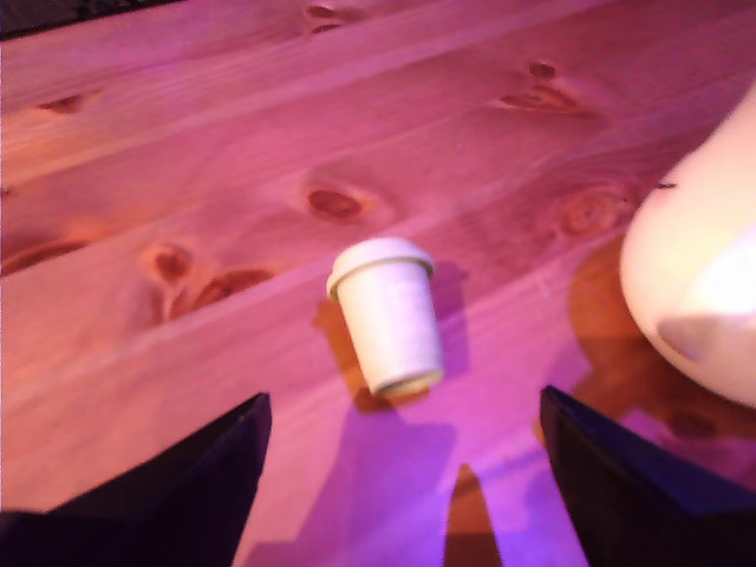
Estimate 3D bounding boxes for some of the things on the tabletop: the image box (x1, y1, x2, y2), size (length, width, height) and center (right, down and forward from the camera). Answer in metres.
white paper cup: [327, 237, 443, 396], [0.040, 0.031, 0.034], [0.003, 0.013, 0.165] m

